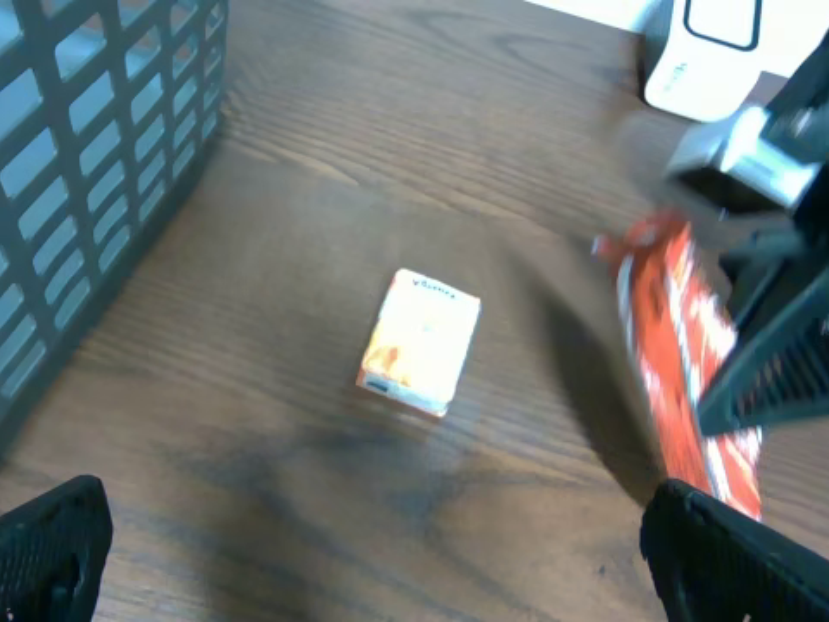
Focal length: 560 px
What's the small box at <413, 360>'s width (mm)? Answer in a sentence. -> From the image, the width of the small box at <413, 360> is estimated at 52 mm.
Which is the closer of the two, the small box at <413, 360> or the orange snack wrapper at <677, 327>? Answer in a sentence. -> Of the small box at <413, 360> and the orange snack wrapper at <677, 327>, the one in front from the camera's view is the orange snack wrapper.
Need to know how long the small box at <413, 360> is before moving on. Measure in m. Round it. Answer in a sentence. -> Measured end to end, the small box at <413, 360> is approximately 0.07 m.
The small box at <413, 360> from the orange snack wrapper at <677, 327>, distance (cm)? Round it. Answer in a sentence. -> The small box at <413, 360> and the orange snack wrapper at <677, 327> sit about 13 cm from each other.
